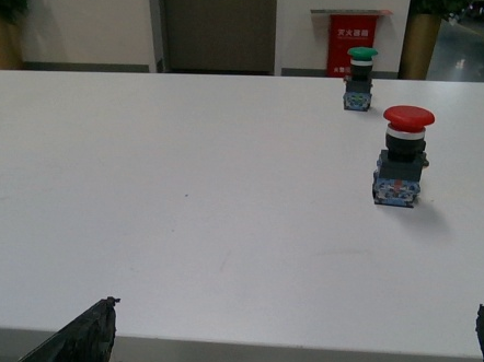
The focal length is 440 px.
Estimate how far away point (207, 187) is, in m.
0.40
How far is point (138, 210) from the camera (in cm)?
36.3
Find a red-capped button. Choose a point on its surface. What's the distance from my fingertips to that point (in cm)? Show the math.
Where the fingertips would meet: pixel (288, 314), depth ≈ 10.0 cm
Red-capped button: pixel (408, 118), depth ≈ 33.1 cm
Forward = object depth − fingertip depth = 33.1 − 10.0 = 23.1 cm
Right of the fingertips ≈ 11.0 cm
Down from the fingertips ≈ -9.7 cm
Total distance = √(forward² + right² + down²) = √(23.1² + 11.0² + (-9.7)²) = 27.4 cm
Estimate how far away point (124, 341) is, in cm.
24.7
